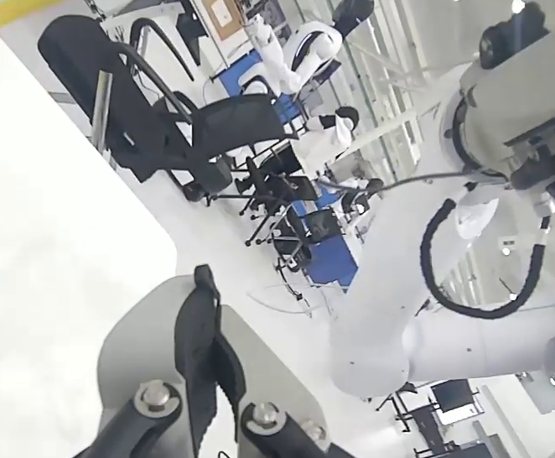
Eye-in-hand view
Operator: Along the viewing direction, how far away is pixel 313,304?
[A] 9.0 m
[B] 4.9 m
Robot: B
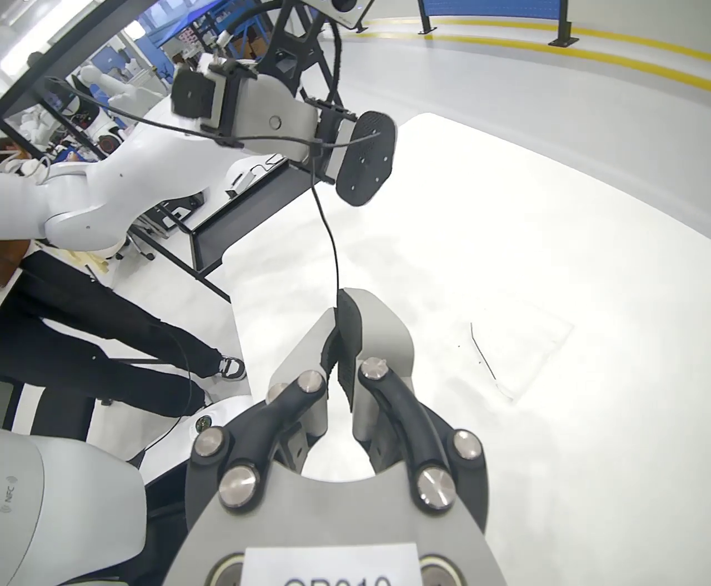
Operator: Along the viewing direction, how far away is pixel 640,282?
[A] 0.3 m
[B] 0.5 m
[C] 1.9 m
[D] 1.0 m
Robot: A
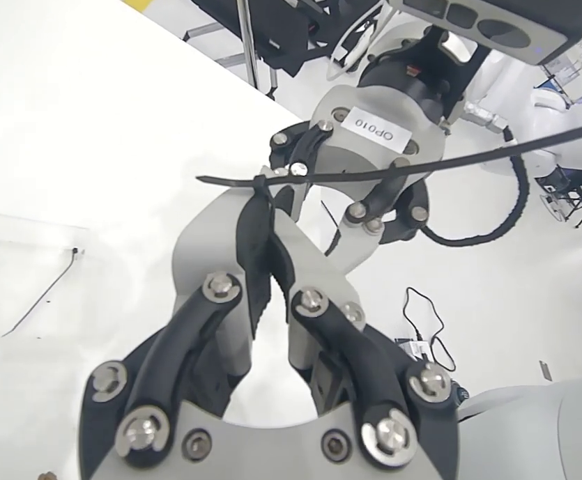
Operator: Along the viewing direction, how far away is pixel 460,203?
[A] 2.8 m
[B] 1.7 m
Robot: A
